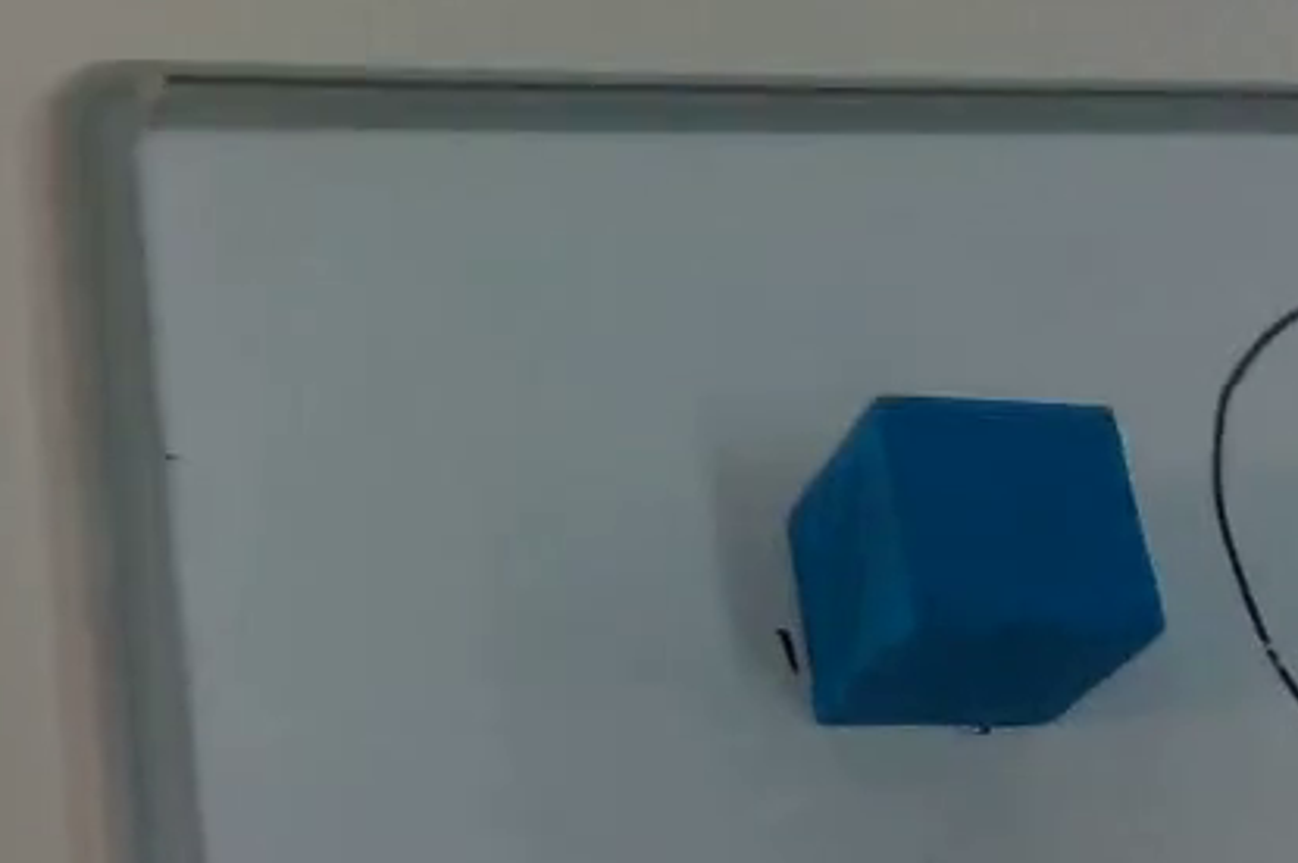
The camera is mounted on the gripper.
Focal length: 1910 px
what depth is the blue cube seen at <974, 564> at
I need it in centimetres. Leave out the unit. 34.9
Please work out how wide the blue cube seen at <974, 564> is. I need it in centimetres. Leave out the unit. 7.2
